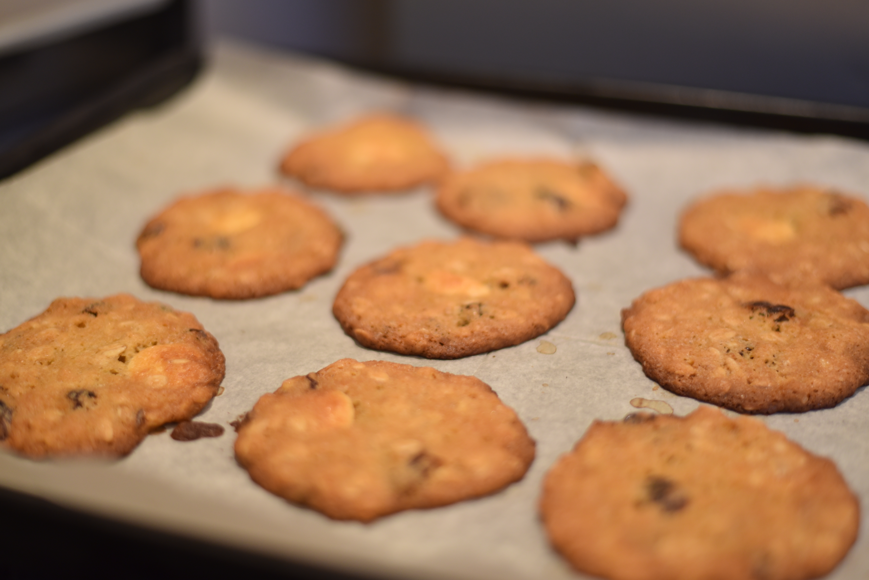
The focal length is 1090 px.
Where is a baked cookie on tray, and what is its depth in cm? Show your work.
Location: (381, 439)
Edges: (235, 442), (530, 439)
Size in pixels = sqrt((530 - 235)**2 + (442 - 439)**2) = 295 px
Physical size ~ 7.3 cm
Distance = focal length * physical size / size in pixels = 1090 * 7.3 / 295 = 27.0 cm
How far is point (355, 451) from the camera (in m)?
0.267
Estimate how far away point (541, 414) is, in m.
0.286
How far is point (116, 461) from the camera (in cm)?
27.0
